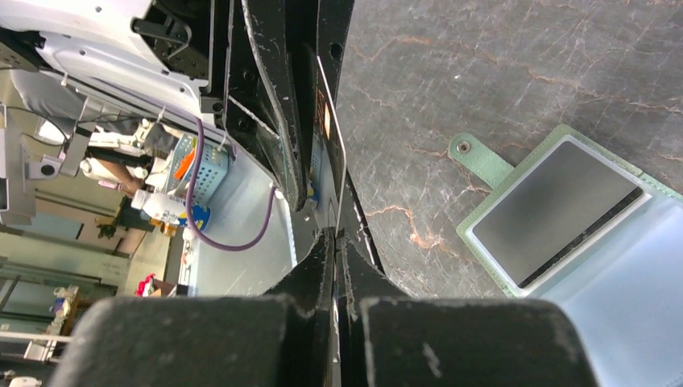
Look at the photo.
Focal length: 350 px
<question>Going straight to the dark credit card at pixel (333, 137) from the dark pocket at pixel (548, 211), does the wrist move toward the image's right or left side?</question>
<answer>left</answer>
<question>If the dark credit card at pixel (333, 137) and the dark pocket at pixel (548, 211) swapped places, which one would move rightward in the picture, the dark pocket at pixel (548, 211) or the dark credit card at pixel (333, 137)?</question>
<answer>the dark credit card</answer>
